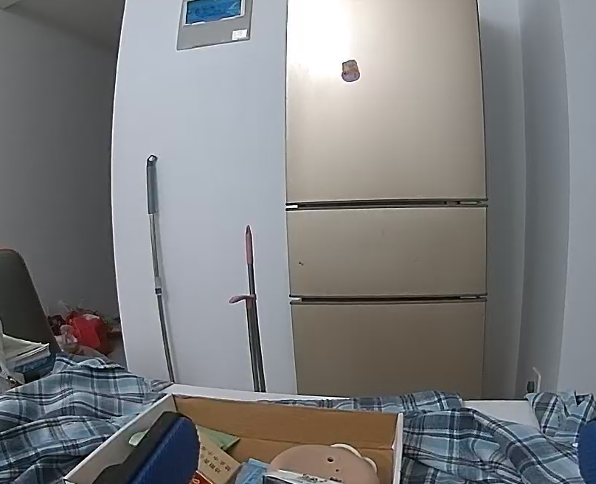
**Question:** Is the spot at pixel column 558, row 159 less than 19 inches away from where the picture was taken? Reply YES or NO.
**Answer:** NO.

**Question:** What's the distance to the spot at pixel column 135, row 318 from the camera position? Give it in inches. A rough figure will do. Tell me briefly.
**Answer:** Its depth is about 75 inches.

**Question:** What's the range from the camera to the spot at pixel column 242, row 226? Give it in inches. A rough figure will do. Tell me briefly.
**Answer:** The depth is 70 inches.

**Question:** The spot at pixel column 321, row 76 is how far from the camera? Give it in inches. A rough figure will do. Tell me briefly.
**Answer:** Close to 45 inches.

**Question:** Seen from the camera, which is farther off, the spot at pixel column 166, row 456 or the spot at pixel column 564, row 174? Tell me briefly.
**Answer:** It would be the spot at pixel column 564, row 174.

**Question:** Depth estimate for the spot at pixel column 19, row 194, please. Give it in inches. A rough figure will do. Tell me briefly.
**Answer:** Close to 107 inches.

